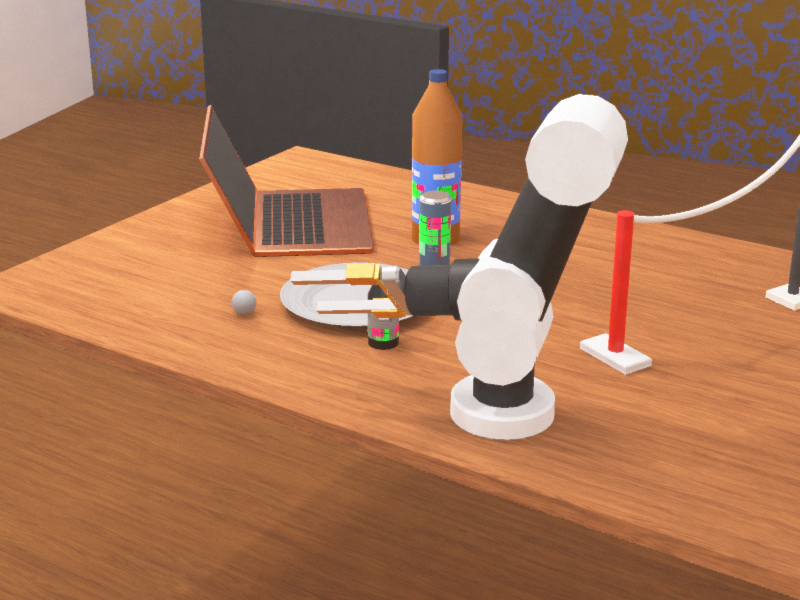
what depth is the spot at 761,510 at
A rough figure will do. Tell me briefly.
The range from the camera to the spot at 761,510 is 1.7 m.
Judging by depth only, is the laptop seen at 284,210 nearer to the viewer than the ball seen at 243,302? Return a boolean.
false
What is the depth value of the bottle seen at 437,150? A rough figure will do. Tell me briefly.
The bottle seen at 437,150 has a depth from the camera of 2.4 m.
